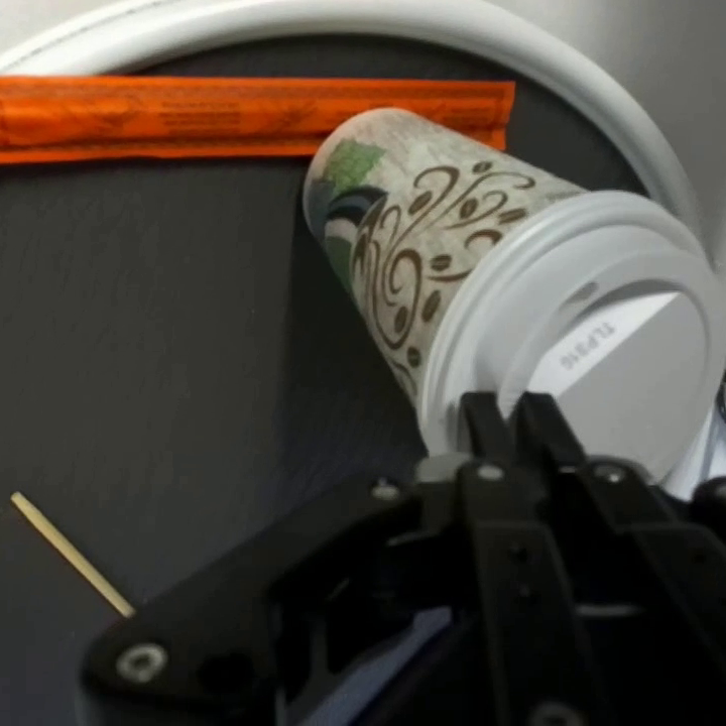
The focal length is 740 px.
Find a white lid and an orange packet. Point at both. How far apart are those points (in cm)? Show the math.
White lid: at (636, 363), depth ≈ 17.5 cm
Orange packet: at (183, 116), depth ≈ 23.3 cm
Difference in the image plane ≈ 14.5 cm
Depth difference = 23.3 - 17.5 = 5.8 cm
Total distance = √(difference in the image plane² + depth difference²) = √(14.5² + 5.8²) = 15.6 cm
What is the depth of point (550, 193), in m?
0.178
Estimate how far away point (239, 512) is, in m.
0.332
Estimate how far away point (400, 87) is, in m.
0.257
